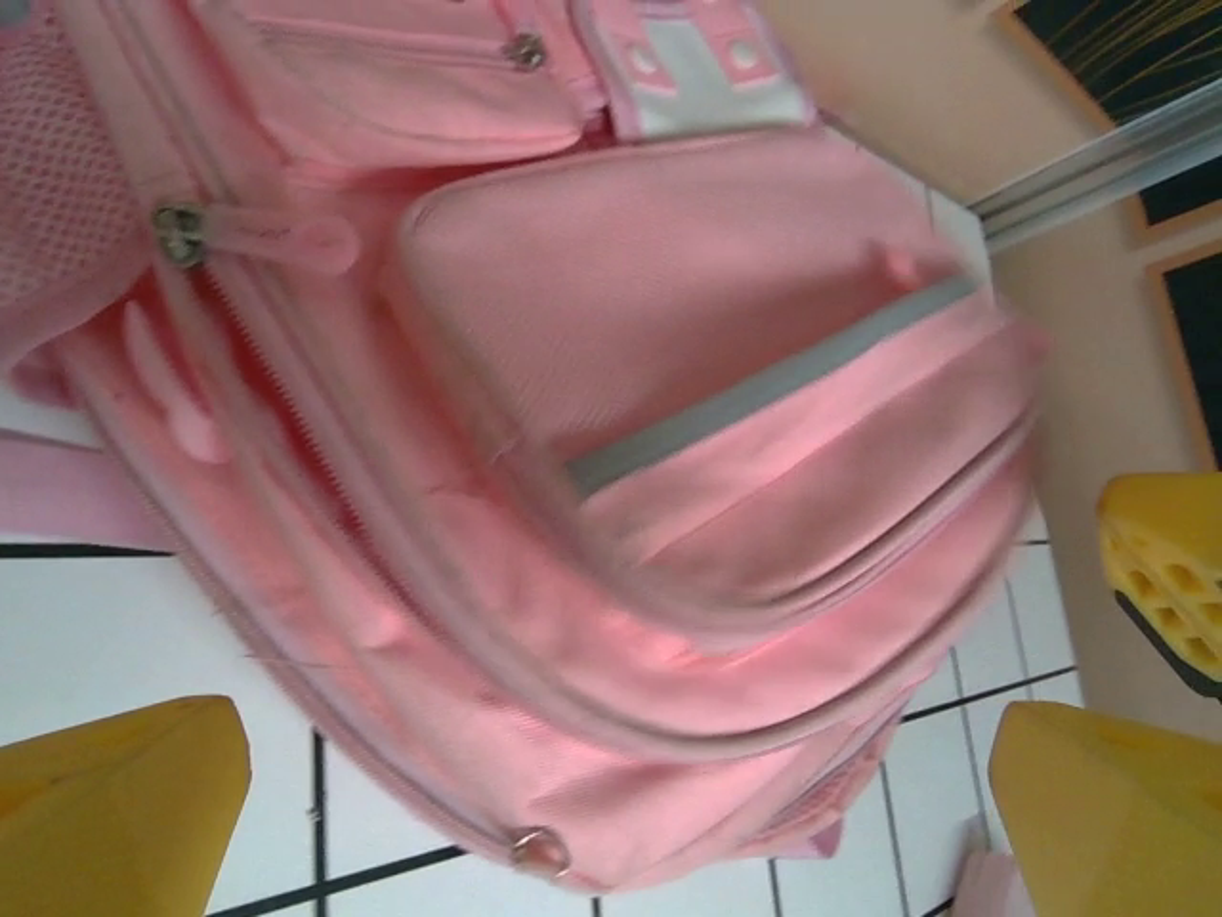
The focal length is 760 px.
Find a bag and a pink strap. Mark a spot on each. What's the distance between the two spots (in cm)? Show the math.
Bag: at (575, 415), depth ≈ 18.2 cm
Pink strap: at (62, 491), depth ≈ 19.7 cm
Difference across the image ≈ 13.8 cm
Depth difference = 19.7 - 18.2 = 1.5 cm
Total distance = √(difference across the image² + depth difference²) = √(13.8² + 1.5²) = 13.9 cm
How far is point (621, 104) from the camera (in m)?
0.264
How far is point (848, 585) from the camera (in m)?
0.201
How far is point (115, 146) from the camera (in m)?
0.158
